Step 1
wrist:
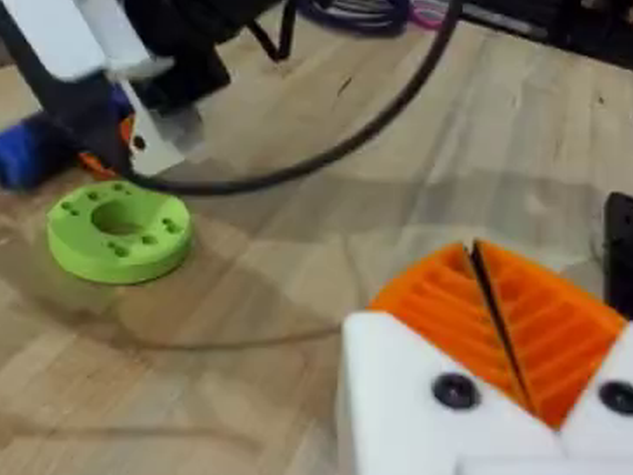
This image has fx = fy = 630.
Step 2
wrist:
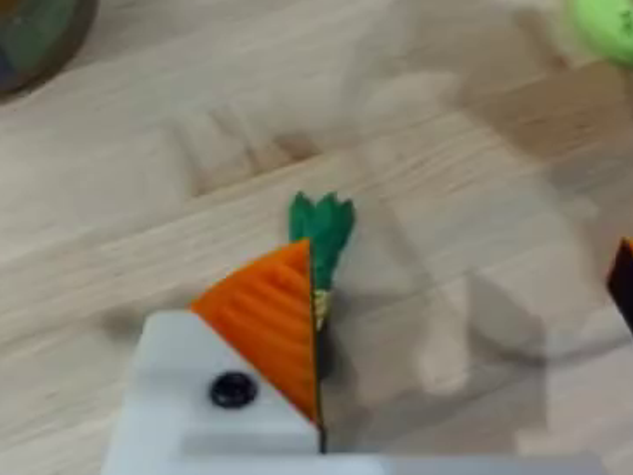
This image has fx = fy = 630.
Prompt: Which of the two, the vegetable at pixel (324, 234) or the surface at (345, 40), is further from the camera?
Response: The surface at (345, 40)

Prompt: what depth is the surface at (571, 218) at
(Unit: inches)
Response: 14.3 inches

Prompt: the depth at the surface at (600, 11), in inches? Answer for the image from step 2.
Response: 14.6 inches

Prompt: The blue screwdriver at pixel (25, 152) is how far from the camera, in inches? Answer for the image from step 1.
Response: 16.8 inches

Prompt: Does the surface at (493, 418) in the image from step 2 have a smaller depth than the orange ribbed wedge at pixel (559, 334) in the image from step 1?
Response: No

